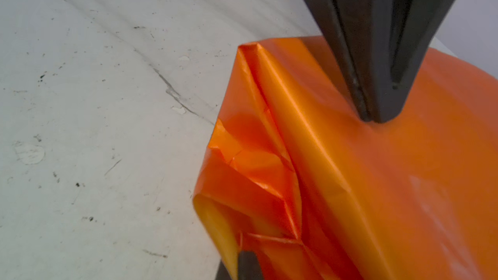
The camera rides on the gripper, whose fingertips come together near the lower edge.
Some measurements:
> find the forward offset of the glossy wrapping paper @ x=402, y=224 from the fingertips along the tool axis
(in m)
0.010 m or so.
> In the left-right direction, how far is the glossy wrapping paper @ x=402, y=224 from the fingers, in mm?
Close to 62 mm right.
